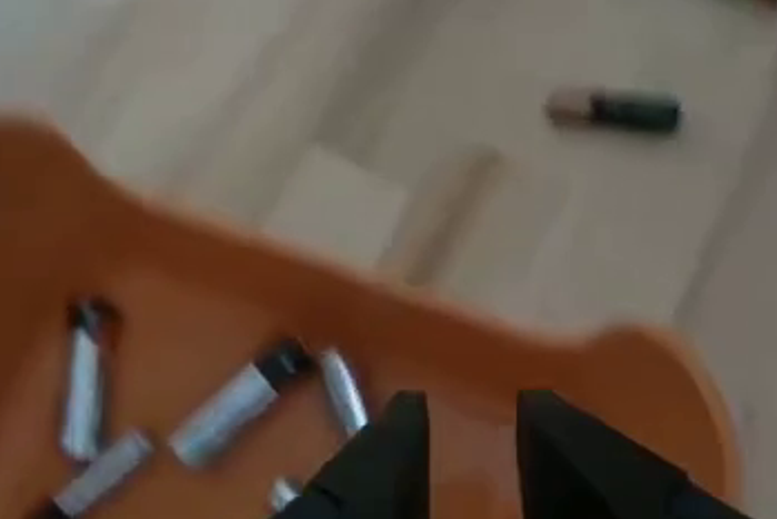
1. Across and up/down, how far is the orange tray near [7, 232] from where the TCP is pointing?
left 118 mm, up 5 mm
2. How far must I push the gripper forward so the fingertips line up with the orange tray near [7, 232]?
96 mm
